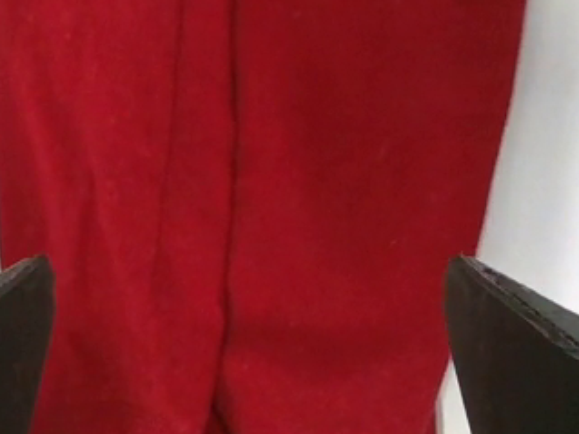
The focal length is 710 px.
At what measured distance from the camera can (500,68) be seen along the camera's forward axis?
0.223 metres

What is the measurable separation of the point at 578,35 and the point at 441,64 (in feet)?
0.134

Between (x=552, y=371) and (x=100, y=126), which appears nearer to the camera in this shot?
(x=552, y=371)

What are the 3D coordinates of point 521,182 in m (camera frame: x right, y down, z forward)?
(0.076, -0.011, 0.235)

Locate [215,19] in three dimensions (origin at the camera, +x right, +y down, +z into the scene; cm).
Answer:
(-2.7, -7.1, 25.2)

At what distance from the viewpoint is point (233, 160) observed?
0.266 meters

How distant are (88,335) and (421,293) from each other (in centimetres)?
15.1

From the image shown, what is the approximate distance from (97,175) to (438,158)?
0.139 meters

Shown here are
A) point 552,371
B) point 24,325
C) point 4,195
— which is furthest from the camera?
point 4,195

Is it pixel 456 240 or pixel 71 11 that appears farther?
pixel 71 11

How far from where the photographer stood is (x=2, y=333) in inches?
4.61

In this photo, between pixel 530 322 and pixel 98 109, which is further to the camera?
pixel 98 109

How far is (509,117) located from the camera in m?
0.231

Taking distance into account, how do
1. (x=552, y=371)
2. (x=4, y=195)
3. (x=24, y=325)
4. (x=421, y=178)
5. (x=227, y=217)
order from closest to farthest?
(x=552, y=371) < (x=24, y=325) < (x=421, y=178) < (x=227, y=217) < (x=4, y=195)

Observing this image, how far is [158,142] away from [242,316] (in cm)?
7.6

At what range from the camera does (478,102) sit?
0.746 feet

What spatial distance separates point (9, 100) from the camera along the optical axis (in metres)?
0.303

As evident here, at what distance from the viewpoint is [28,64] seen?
0.295m

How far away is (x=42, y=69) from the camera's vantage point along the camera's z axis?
0.959ft

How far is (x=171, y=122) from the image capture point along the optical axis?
27.0cm

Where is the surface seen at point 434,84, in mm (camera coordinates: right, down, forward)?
(47, -43, 230)

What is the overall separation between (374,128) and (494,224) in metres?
0.052
